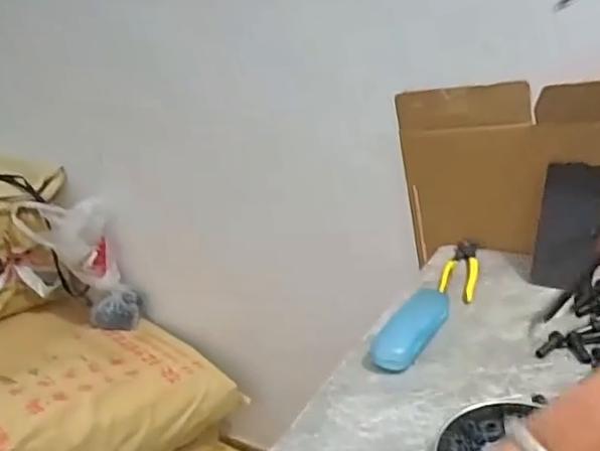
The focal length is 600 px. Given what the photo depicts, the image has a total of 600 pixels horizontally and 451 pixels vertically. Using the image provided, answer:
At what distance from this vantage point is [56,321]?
5.163ft

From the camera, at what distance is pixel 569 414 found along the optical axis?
19.4cm

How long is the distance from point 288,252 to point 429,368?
100.6 centimetres

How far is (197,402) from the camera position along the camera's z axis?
1.312 metres

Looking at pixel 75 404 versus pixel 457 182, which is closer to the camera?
pixel 457 182

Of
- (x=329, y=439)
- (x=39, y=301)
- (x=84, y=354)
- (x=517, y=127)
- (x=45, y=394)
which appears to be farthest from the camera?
(x=39, y=301)

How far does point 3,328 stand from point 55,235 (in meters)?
0.269

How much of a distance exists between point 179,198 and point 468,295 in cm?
101.0

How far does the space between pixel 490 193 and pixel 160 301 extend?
0.986m

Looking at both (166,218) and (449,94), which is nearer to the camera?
(449,94)

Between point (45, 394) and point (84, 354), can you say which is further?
point (84, 354)

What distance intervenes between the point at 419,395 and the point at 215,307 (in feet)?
3.551

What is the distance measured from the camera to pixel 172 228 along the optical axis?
1.628 metres

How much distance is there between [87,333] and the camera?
1412 mm

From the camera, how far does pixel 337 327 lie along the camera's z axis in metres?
1.664

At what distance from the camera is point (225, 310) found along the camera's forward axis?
166.2cm

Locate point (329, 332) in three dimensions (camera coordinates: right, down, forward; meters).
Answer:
(0.083, 0.299, 1.671)

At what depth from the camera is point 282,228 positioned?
1634mm

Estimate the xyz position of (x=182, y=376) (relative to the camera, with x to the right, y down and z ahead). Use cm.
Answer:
(-25.8, 33.1, 131.9)

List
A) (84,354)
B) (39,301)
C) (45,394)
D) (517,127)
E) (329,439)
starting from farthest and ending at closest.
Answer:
(39,301)
(84,354)
(45,394)
(517,127)
(329,439)

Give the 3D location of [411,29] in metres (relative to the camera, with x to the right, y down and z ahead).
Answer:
(0.212, -0.373, 1.142)

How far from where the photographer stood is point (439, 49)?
3.728 ft

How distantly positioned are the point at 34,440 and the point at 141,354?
328 millimetres
